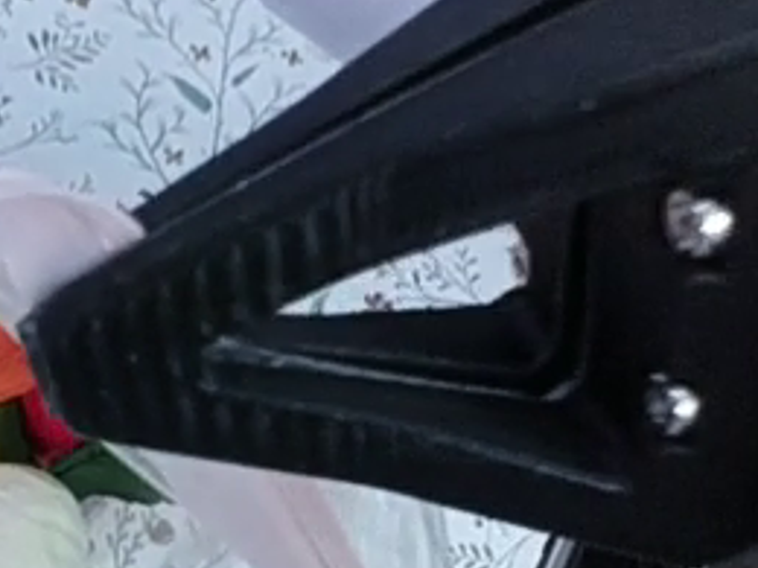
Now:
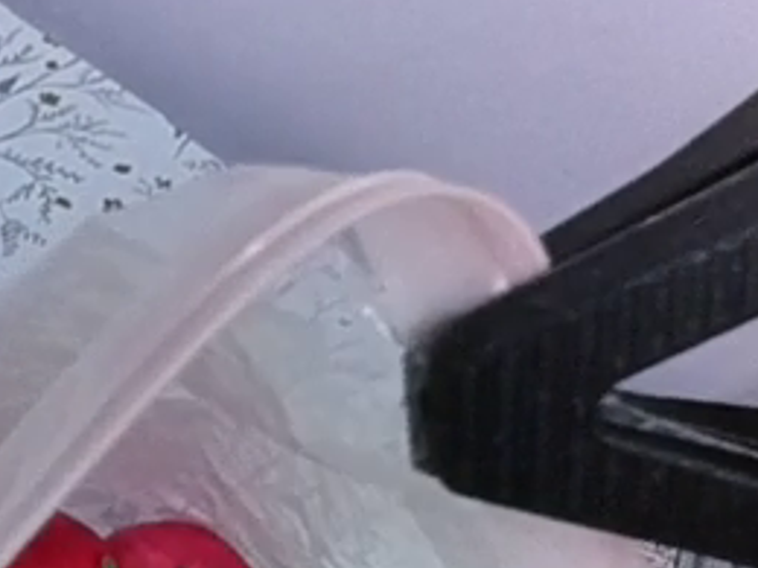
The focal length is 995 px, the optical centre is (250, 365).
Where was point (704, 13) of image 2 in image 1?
out of view
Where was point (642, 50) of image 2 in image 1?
out of view
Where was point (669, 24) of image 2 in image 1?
out of view
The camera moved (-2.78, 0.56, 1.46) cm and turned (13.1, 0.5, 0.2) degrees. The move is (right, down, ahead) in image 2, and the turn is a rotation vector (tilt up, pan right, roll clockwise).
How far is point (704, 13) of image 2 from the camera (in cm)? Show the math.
In image 1: out of view, so can't triangulate
Depth ≈ 49.2 cm
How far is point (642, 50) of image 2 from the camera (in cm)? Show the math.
In image 1: out of view, so can't triangulate
Depth ≈ 52.1 cm
